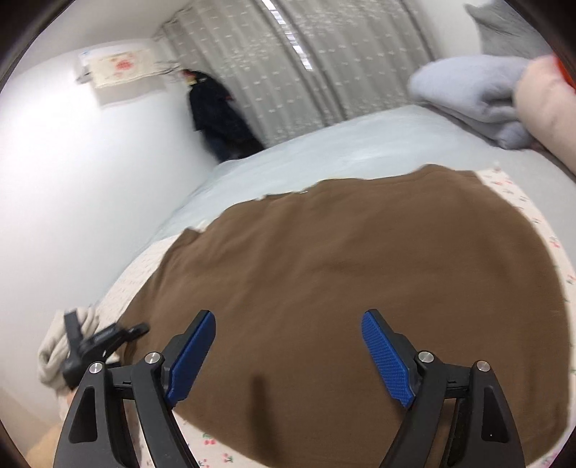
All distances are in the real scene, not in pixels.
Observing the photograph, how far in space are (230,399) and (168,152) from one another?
2.093 m

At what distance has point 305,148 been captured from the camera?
0.769 metres

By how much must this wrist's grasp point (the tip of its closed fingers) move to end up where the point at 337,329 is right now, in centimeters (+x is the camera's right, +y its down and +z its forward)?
(3.2, 1.9, 2.1)

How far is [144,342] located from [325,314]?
9.89 inches

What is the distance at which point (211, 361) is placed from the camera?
17.3cm

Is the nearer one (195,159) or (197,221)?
(197,221)

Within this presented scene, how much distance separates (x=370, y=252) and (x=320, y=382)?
4.57 inches

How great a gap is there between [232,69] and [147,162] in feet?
4.099

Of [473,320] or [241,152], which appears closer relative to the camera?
[473,320]

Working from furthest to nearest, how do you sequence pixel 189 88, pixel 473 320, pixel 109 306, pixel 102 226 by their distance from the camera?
pixel 189 88
pixel 102 226
pixel 109 306
pixel 473 320

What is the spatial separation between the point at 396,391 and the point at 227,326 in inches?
6.58

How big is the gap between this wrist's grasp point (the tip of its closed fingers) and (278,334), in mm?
50

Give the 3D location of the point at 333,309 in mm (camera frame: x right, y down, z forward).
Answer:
(33, 44, 164)

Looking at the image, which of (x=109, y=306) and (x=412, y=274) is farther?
(x=109, y=306)

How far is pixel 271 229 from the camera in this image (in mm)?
270

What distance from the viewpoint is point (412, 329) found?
122mm

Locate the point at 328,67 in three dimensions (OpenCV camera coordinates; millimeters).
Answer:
(333, -1620, 1406)

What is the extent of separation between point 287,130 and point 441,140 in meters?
1.878

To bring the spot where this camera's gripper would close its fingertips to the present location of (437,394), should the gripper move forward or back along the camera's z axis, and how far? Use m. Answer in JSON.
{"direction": "back", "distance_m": 0.082}

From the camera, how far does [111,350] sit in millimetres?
205

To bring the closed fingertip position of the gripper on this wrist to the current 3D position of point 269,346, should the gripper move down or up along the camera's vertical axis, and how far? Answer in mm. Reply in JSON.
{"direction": "down", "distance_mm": 37}

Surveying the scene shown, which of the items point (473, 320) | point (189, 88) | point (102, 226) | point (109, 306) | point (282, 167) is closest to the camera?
point (473, 320)

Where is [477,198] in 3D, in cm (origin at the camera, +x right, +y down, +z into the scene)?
(19.6, -5.7, 16.5)

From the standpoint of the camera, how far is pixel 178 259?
34.6 cm

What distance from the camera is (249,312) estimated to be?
199 mm

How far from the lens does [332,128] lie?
3.027ft

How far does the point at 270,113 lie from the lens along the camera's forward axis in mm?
1865
